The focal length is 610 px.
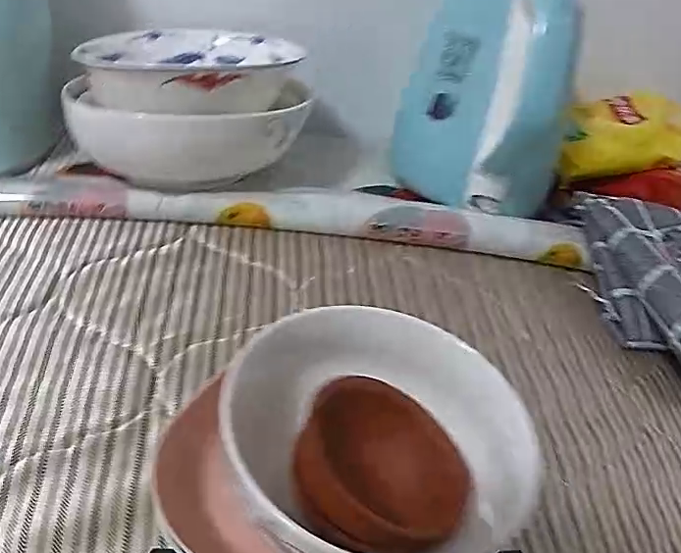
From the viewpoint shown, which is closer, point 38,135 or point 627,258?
point 627,258

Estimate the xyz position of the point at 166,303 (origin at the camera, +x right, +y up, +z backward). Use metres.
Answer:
(-0.105, -0.014, -0.357)

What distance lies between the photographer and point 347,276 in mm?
410

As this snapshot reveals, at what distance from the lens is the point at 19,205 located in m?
0.395

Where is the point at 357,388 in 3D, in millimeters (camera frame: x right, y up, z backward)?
(7, -43, -229)

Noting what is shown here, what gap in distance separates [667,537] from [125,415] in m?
0.304

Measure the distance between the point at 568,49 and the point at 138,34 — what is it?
1.170 ft

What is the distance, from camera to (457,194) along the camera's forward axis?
0.480 m

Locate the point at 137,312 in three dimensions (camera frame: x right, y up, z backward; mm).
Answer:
(-121, -18, -347)

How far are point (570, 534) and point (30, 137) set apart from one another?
0.486m

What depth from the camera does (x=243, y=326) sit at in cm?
35.2

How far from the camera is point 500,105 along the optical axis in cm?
42.2

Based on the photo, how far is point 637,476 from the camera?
12.34 inches

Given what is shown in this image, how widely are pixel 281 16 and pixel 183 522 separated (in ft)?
1.558

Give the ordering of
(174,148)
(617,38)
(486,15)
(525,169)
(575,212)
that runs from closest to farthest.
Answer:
1. (174,148)
2. (486,15)
3. (525,169)
4. (575,212)
5. (617,38)

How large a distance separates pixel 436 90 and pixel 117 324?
300 millimetres

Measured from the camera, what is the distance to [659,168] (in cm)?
52.7

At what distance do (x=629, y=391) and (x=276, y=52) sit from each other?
384mm

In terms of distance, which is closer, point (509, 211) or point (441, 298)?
point (441, 298)

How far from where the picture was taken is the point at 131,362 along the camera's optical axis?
12.34 inches

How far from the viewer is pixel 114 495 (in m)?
0.247

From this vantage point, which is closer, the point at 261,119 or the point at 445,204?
the point at 261,119

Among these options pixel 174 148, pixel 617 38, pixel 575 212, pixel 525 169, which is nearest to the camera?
pixel 174 148
